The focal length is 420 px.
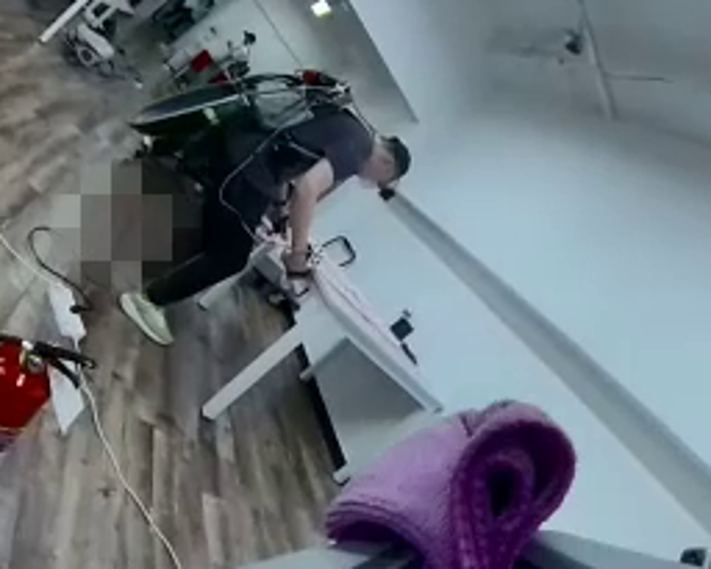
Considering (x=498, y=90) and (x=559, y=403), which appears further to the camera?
(x=498, y=90)

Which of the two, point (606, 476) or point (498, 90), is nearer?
point (606, 476)

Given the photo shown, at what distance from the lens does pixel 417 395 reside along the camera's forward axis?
205.0cm

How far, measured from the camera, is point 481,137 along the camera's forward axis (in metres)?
3.493

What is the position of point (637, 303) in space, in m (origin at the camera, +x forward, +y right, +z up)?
(1.698, 1.326, -0.072)

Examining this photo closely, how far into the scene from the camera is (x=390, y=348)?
6.370 ft

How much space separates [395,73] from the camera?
3.772 metres

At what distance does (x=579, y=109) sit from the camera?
296.9 centimetres

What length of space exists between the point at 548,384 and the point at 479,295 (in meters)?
0.800

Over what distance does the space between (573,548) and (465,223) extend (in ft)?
9.568

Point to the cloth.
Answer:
(467, 548)

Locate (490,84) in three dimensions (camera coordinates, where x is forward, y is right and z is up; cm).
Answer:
(397.6, 129.3, 208.7)

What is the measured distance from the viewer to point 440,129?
4051 millimetres

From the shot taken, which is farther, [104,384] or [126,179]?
[126,179]

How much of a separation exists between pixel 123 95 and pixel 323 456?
3.750 m

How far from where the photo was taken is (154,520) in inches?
43.86

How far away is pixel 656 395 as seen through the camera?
1389mm

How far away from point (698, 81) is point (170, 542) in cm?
333.5
